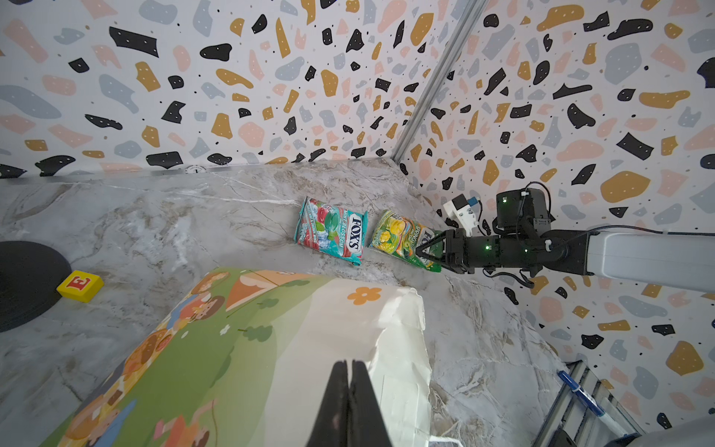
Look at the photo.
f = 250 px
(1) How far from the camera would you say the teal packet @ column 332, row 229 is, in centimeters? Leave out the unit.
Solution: 51.2
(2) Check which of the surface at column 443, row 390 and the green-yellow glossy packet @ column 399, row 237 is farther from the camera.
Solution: green-yellow glossy packet @ column 399, row 237
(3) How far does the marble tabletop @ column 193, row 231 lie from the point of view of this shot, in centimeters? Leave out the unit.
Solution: 43.8
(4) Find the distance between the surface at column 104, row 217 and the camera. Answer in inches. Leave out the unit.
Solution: 15.6
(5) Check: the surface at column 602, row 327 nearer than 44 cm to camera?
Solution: no
